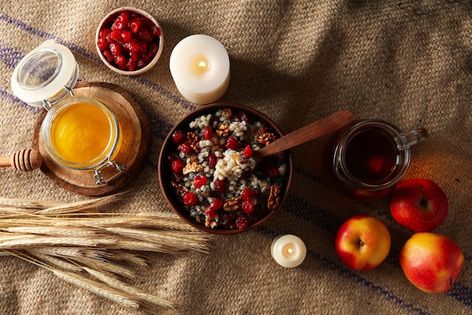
Edge to edge, the brown ceramic bowl at (168, 171) spans 16 cm.
The physical width of the dark drink in pitcher at (369, 157) comes out to 13 cm.
The real-world length of the glass honey jar at (68, 112) comes to approximately 18 cm.
In this image, the depth of the dark drink in pitcher at (369, 157) is roughly 82 cm.
The distance from the wooden spoon at (305, 134) to the glass honey jar at (68, 112) is 29 cm.
The wooden coaster at (124, 154) has a width of 14 cm.
